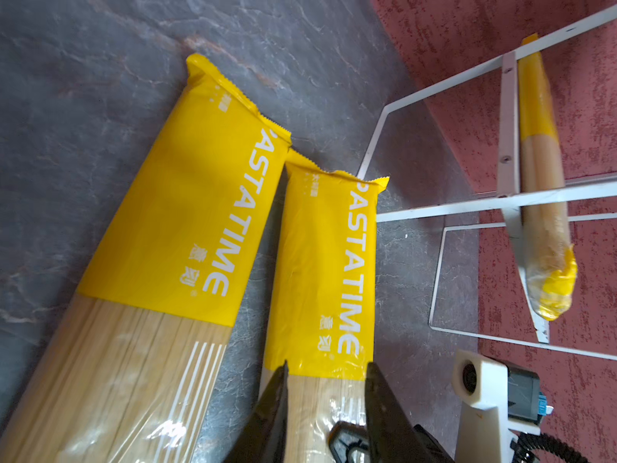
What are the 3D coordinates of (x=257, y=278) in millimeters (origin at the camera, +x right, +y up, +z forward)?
(-40, -36, 214)

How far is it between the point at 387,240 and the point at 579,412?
627 millimetres

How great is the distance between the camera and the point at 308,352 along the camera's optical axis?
0.18 metres

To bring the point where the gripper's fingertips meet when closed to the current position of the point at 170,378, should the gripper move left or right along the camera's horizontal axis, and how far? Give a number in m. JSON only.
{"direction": "left", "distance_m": 0.081}

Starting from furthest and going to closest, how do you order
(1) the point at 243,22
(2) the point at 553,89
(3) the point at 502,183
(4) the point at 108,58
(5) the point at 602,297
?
(5) the point at 602,297 → (2) the point at 553,89 → (1) the point at 243,22 → (3) the point at 502,183 → (4) the point at 108,58

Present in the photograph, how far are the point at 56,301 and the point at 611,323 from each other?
0.92 meters

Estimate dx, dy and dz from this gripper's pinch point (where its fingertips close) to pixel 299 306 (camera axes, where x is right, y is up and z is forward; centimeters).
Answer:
(-1.3, -0.2, 9.5)

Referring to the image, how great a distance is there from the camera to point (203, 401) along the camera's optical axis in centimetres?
15.7

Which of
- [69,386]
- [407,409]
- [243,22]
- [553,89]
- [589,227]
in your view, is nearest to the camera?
[69,386]

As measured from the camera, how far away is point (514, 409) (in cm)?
16.4

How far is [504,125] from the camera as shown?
0.716ft

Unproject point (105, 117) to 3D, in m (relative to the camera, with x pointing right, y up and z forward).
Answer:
(-0.114, 0.060, 0.155)

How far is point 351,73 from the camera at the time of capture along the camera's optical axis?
33.0cm

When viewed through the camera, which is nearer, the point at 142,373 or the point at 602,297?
the point at 142,373

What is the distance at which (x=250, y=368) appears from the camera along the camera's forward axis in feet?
0.66

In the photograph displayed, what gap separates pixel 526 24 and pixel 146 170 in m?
0.55

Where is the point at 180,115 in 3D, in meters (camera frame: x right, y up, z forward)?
(-0.078, 0.067, 0.166)

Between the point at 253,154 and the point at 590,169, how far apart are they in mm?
860

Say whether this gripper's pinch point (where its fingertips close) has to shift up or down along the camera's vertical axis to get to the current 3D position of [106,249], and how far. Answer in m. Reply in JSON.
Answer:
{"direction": "up", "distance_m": 0.041}

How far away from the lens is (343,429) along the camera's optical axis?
0.558ft

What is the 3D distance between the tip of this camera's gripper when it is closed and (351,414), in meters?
0.12

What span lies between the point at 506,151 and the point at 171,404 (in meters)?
0.28

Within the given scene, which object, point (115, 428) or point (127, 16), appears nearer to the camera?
point (115, 428)

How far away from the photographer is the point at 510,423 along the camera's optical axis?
0.16m

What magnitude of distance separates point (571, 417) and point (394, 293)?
577 mm

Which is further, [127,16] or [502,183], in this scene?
[502,183]

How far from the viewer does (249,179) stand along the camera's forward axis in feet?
0.61
